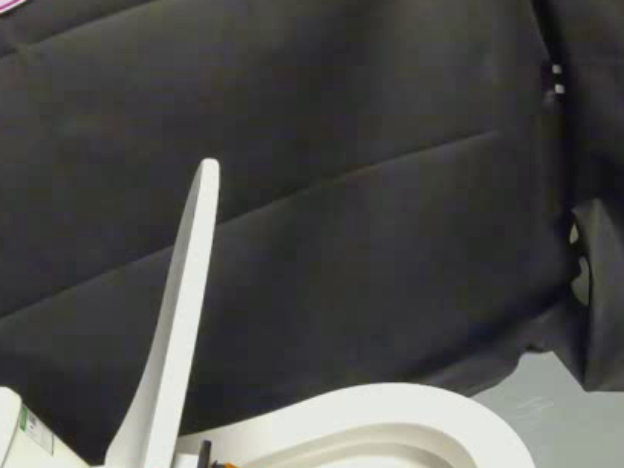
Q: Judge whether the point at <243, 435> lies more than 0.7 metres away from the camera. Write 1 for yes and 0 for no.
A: 0
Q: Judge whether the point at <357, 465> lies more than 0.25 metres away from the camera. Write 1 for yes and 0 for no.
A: 1
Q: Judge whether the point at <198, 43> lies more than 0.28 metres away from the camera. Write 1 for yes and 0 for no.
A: 1
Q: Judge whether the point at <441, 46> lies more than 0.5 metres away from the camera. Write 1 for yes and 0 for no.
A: 1
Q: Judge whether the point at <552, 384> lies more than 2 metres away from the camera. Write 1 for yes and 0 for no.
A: 0
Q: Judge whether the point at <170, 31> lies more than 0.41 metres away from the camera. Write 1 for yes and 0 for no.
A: 1
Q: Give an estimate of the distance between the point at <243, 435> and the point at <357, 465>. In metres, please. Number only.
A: 0.149
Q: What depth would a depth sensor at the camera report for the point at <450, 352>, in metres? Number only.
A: 0.985
